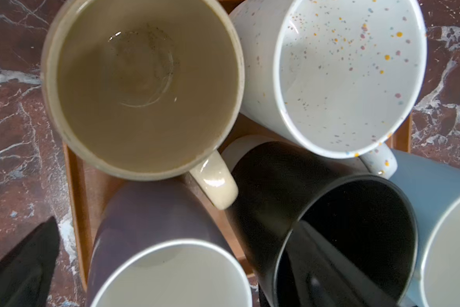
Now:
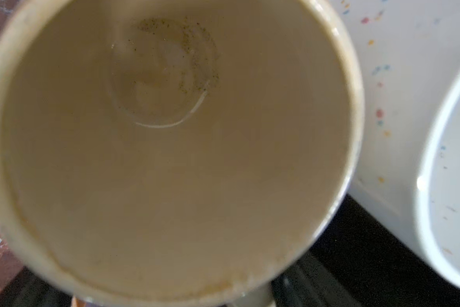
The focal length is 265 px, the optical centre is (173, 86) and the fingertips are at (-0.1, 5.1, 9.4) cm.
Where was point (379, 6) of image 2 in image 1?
[259, 5]
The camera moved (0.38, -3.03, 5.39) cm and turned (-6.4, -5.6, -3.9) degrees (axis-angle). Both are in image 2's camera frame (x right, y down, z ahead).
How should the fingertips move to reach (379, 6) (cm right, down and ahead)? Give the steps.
Match in image 1: (259, 5)
Lens distortion: small
With the camera's turn undone = (259, 5) rotated by (6.4, 5.6, 3.9) degrees = (300, -25)
Parallax in x = 300 − 379 = -79 px
Pixels from centre = 300 − 173 = 127 px
Depth = (focal length × move right − pixels from centre × move ahead) ÷ parallax = (265 × 0.38 − 127 × 5.39) ÷ (-79) = (100.7 − 684.53) ÷ (-79) = -583.83 ÷ (-79) = 7.4 cm
Right of the camera = (x − centre x) × depth ÷ focal length = (379 − 173) × 7.4 ÷ 265 = 5.8 cm
Down from the camera = (y − centre y) × depth ÷ focal length = (6 − 86) × 7.4 ÷ 265 = -2.2 cm
Offset = (right, down, depth) − fingertips = (5.8, -2.2, 7.4) − (-0.1, 5.1, 9.4) = (5.9, -7.3, -2.0) cm
Between the fingers? no
